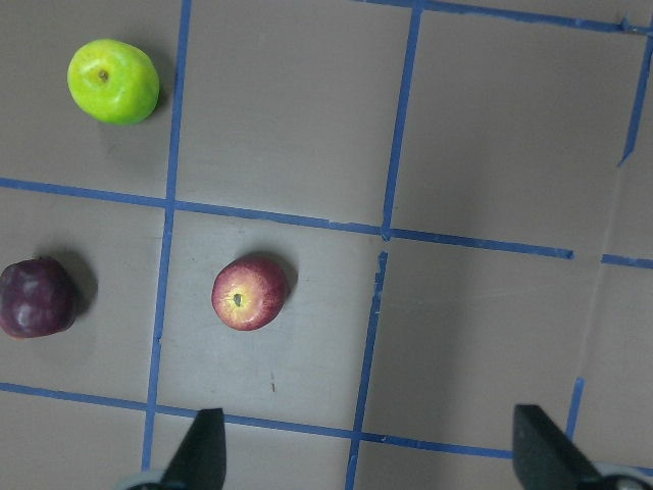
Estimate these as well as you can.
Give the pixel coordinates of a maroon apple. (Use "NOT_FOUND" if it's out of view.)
(36, 298)
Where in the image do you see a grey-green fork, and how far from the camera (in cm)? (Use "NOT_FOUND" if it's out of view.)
NOT_FOUND
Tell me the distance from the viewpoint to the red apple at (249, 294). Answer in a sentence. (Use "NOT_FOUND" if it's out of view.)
The red apple at (249, 294) is at a depth of 46.9 centimeters.
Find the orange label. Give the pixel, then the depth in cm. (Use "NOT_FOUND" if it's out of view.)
NOT_FOUND
